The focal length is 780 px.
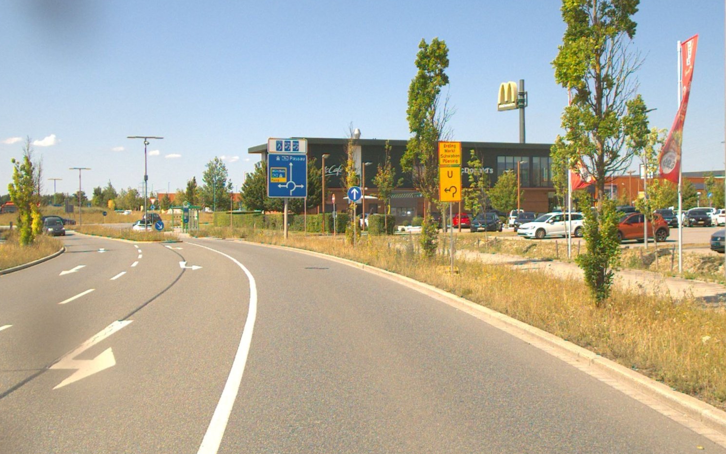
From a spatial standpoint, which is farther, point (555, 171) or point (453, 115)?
point (555, 171)

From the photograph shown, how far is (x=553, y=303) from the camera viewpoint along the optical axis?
12.4 metres

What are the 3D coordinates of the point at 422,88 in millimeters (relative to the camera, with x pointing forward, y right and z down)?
(22391, 1692, -3781)

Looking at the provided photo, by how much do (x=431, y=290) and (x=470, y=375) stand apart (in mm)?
8897

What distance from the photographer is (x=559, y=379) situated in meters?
7.77

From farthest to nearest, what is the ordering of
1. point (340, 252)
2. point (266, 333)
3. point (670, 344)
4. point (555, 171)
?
point (555, 171) > point (340, 252) > point (266, 333) > point (670, 344)

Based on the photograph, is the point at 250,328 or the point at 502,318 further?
the point at 502,318

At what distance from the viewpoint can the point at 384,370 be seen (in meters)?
7.94

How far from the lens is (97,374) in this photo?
299 inches

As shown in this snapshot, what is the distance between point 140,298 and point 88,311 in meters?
1.91

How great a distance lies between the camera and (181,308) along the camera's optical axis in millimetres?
13235

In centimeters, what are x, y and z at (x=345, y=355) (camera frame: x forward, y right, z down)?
(872, -19, 136)

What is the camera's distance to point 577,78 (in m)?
11.8

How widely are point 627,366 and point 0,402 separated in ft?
19.0

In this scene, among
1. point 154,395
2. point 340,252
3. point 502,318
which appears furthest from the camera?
point 340,252

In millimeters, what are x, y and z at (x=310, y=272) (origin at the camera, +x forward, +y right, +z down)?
(22346, -1505, 1230)

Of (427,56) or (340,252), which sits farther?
(340,252)

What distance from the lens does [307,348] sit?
364 inches

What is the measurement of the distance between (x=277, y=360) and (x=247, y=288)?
348 inches

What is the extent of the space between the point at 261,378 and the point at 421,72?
16.0m

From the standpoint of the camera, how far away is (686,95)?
22.6 m

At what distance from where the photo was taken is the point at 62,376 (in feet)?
24.8

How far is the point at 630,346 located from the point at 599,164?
419 cm
